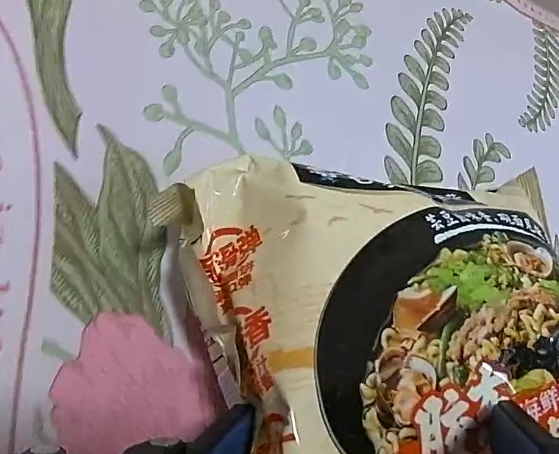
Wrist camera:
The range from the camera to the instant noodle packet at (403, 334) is 14 cm.
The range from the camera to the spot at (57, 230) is 18 cm.
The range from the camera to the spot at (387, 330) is 14 cm.
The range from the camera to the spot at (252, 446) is 13 cm.
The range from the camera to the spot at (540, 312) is 16 cm.
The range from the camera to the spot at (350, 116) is 26 cm.
